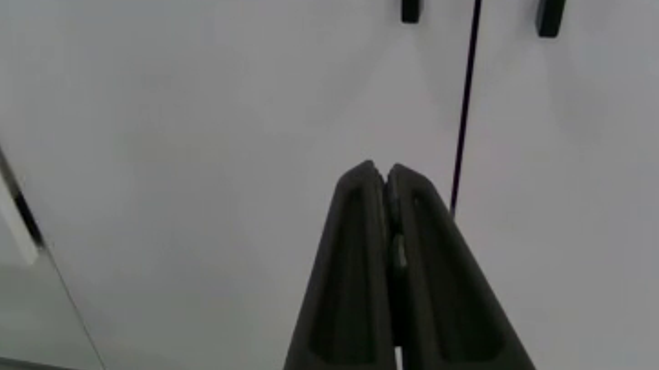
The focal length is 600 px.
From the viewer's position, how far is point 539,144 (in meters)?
0.401

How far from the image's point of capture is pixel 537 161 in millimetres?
410

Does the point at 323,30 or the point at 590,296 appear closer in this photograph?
the point at 323,30

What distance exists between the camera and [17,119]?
48.9cm

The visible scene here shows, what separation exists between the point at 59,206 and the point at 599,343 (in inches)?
20.04

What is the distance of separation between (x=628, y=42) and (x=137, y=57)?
12.74 inches

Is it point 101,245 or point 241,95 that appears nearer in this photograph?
point 241,95

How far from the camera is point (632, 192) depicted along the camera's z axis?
411mm

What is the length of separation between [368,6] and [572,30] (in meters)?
0.122

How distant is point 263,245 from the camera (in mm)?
523

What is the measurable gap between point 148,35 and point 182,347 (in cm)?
38.1

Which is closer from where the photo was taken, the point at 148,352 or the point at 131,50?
the point at 131,50

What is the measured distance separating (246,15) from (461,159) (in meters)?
0.178

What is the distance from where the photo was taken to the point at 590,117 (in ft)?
1.249

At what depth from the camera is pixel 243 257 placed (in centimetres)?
54.0

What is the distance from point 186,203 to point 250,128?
0.109m

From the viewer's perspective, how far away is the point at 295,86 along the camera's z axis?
412mm

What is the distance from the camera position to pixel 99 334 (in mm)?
682

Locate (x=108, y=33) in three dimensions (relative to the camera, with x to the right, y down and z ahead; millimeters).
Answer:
(-155, -105, 417)

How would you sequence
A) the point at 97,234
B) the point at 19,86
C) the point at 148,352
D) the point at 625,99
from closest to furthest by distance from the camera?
the point at 625,99 → the point at 19,86 → the point at 97,234 → the point at 148,352

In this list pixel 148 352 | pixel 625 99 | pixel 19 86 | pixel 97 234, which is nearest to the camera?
pixel 625 99

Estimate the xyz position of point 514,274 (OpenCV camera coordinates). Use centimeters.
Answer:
(15.3, 7.5, 48.5)

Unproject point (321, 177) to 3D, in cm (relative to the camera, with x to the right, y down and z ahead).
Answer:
(-0.7, -0.5, 46.0)
